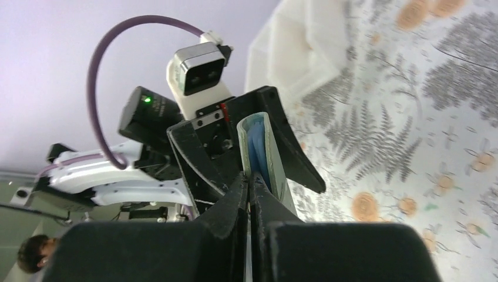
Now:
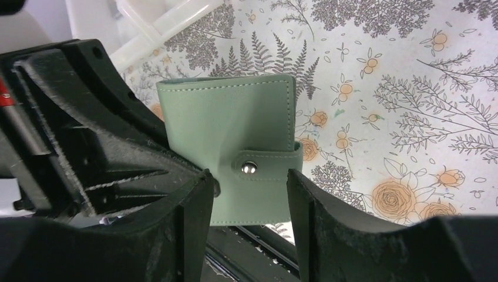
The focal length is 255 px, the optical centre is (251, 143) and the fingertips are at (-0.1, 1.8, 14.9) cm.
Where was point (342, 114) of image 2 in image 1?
[434, 211]
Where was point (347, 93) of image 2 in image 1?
[445, 187]
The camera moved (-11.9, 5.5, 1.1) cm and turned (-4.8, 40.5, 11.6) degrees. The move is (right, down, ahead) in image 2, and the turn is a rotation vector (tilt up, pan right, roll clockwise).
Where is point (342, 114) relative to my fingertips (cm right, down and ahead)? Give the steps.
Match in image 1: (434, 211)
Lens distortion: small
With the camera's turn undone = (434, 211) rotated by (4.8, -40.5, -11.6) degrees = (235, 163)
Shift in x = 235 - 342 = -107 px
Pixels from centre = 235 - 251 = -16 px
Depth = (focal length * move right - pixels from centre * move ahead) / shift = (255 * (-11.9) - (-16) * 1.1) / (-107) = (-3034.5 - (-17.6)) / (-107) = -3016.9 / (-107) = 28.2 cm
Right of the camera = (x - centre x) * depth / focal length = (342 - 251) * 28.2 / 255 = 10.1 cm
Down from the camera = (y - centre y) * depth / focal length = (114 - 143) * 28.2 / 255 = -3.2 cm
Offset = (right, down, depth) - fingertips = (10.1, -3.2, 28.2) - (-0.1, 1.8, 14.9) = (10.2, -5.0, 13.3) cm
Would the fingertips close on that exact spot? no
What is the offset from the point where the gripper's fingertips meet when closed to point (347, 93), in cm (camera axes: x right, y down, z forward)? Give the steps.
Match in image 1: (445, 187)
Lens distortion: small
With the camera's turn undone = (445, 187) rotated by (4.8, -40.5, -11.6) degrees = (239, 143)
Shift in x = 239 - 347 = -108 px
Pixels from centre = 239 - 251 = -12 px
Depth = (focal length * move right - pixels from centre * move ahead) / shift = (255 * (-11.9) - (-12) * 1.1) / (-108) = (-3034.5 - (-13.2)) / (-108) = -3021.3 / (-108) = 28.0 cm
Right of the camera = (x - centre x) * depth / focal length = (347 - 251) * 28.0 / 255 = 10.5 cm
Down from the camera = (y - centre y) * depth / focal length = (93 - 143) * 28.0 / 255 = -5.5 cm
Offset = (right, down, depth) - fingertips = (10.5, -5.5, 28.0) - (-0.1, 1.8, 14.9) = (10.6, -7.3, 13.1) cm
Would the fingertips close on that exact spot? no
